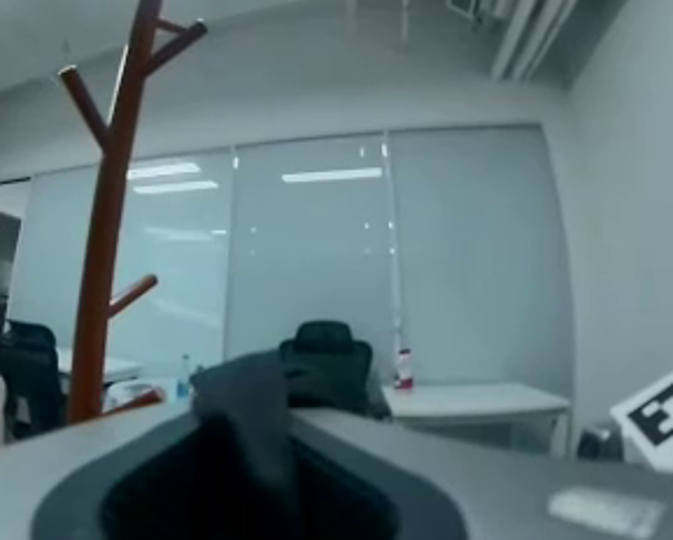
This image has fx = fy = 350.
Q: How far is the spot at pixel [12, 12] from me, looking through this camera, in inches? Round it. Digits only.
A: 65
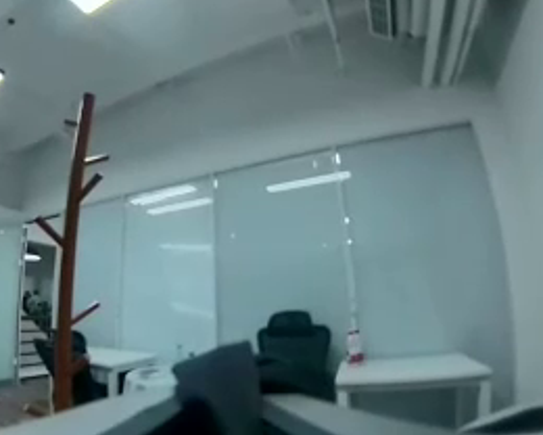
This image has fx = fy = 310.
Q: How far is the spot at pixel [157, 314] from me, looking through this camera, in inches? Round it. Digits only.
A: 109
